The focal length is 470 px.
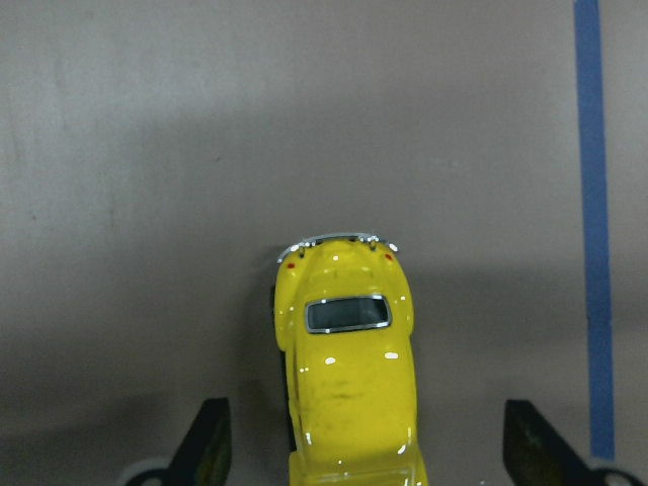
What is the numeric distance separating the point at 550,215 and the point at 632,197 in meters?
0.033

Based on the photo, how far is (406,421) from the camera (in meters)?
0.142

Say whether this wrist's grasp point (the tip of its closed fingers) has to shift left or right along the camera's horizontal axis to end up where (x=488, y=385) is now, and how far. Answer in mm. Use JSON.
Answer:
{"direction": "right", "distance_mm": 50}

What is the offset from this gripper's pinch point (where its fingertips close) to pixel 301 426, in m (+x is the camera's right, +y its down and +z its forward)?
(-0.020, -0.002, -0.018)

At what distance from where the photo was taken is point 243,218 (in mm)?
171

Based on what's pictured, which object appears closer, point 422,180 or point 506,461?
point 506,461

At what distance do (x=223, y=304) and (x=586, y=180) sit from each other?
0.144 meters

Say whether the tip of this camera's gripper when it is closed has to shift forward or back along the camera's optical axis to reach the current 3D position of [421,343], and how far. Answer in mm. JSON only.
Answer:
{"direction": "forward", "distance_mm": 19}

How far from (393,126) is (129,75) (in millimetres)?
96

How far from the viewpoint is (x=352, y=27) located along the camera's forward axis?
168 millimetres

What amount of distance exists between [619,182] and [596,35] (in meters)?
0.055

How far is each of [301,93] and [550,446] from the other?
5.27 inches

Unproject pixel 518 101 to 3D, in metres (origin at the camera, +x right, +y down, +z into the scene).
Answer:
(0.071, -0.052, 0.173)

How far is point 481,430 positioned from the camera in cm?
18.3

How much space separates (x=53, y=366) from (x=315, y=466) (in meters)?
0.104

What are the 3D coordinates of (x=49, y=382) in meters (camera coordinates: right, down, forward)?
(-0.103, 0.052, 0.172)

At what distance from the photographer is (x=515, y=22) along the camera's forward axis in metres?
0.171

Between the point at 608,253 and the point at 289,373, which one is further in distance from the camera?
the point at 608,253

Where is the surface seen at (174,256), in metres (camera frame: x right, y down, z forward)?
(-0.056, 0.005, 0.171)

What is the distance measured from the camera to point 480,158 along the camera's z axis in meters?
0.174

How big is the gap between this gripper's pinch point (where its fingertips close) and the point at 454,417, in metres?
0.044

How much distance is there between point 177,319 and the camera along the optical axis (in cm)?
17.3

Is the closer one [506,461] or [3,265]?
[506,461]

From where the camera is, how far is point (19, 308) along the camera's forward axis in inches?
6.67

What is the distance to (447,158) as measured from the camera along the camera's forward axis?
0.570 ft
